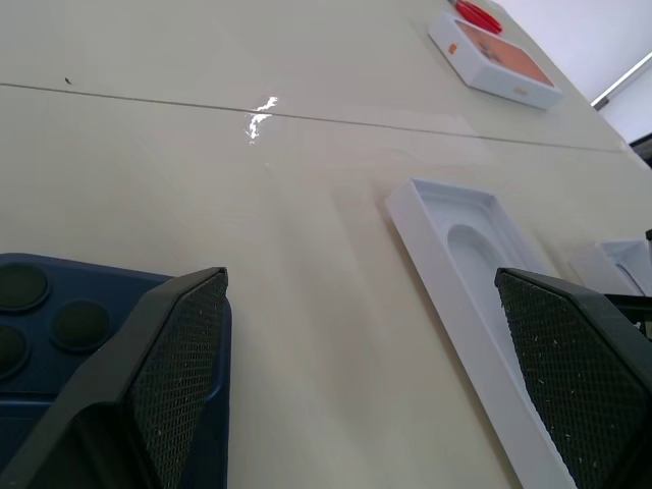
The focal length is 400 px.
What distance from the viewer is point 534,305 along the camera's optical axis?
0.281 ft

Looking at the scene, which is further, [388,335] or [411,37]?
[411,37]

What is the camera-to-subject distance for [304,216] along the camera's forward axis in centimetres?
19.9

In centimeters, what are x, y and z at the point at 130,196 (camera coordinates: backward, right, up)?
(-15.6, -7.6, 2.0)

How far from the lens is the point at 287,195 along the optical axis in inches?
7.95

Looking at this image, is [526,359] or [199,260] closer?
[526,359]

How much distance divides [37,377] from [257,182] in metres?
0.123

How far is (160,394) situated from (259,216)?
4.97 inches

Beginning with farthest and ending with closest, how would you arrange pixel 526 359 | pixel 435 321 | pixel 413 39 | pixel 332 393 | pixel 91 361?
pixel 413 39 > pixel 435 321 > pixel 332 393 > pixel 526 359 > pixel 91 361

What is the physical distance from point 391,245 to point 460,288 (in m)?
0.049

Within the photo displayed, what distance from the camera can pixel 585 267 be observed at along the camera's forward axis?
30.6cm

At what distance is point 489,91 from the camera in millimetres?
441

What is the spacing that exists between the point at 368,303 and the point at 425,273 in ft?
0.115

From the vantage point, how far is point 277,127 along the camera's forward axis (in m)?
0.231

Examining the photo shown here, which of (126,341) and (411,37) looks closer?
(126,341)

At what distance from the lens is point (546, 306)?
81 mm

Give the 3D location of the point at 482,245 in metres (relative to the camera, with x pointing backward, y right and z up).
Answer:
(-0.257, 0.100, 0.001)

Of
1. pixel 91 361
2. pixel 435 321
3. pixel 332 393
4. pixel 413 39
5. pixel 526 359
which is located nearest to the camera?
pixel 91 361

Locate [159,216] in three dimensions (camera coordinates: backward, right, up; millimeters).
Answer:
(-158, -65, 12)

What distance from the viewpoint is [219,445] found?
4.34 inches

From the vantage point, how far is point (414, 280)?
215 millimetres

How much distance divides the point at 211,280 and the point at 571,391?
0.249 ft
